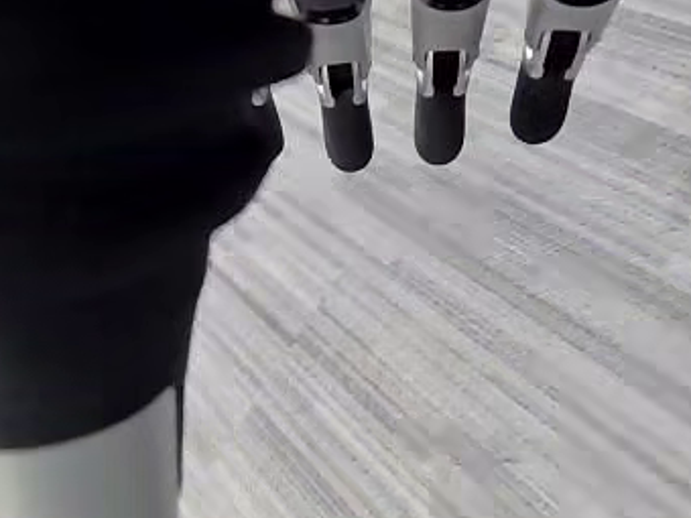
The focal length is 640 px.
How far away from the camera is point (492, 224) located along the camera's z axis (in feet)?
2.156

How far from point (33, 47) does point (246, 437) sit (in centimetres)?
76.6

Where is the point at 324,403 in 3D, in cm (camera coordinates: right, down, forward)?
(-2.4, 16.2, 72.0)

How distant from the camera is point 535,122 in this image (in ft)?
0.588

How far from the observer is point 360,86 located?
0.175 meters

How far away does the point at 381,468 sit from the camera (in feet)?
2.171

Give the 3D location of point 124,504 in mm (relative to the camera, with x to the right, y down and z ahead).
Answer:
(-24, 27, 69)

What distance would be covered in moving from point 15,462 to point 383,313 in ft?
2.124

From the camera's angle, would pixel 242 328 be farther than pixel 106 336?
Yes

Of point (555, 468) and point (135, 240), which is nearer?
point (135, 240)

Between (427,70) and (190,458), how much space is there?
2.463 feet

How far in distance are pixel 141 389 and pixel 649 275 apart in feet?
1.896

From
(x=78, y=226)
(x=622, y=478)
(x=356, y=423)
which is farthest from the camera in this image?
(x=356, y=423)

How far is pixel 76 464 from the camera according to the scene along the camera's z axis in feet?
0.210

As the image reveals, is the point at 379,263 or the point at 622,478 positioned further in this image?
the point at 379,263

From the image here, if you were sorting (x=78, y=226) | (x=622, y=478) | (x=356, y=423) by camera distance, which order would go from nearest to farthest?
(x=78, y=226) → (x=622, y=478) → (x=356, y=423)

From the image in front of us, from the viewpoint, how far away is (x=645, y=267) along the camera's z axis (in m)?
0.571

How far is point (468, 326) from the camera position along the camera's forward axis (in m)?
0.646

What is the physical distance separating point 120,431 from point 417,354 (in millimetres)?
617

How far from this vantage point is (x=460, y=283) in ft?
2.175

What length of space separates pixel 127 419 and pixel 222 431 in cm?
76.7

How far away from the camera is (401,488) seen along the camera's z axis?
0.645 meters

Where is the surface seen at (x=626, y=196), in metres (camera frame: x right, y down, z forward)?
(0.257, -0.058, 0.593)
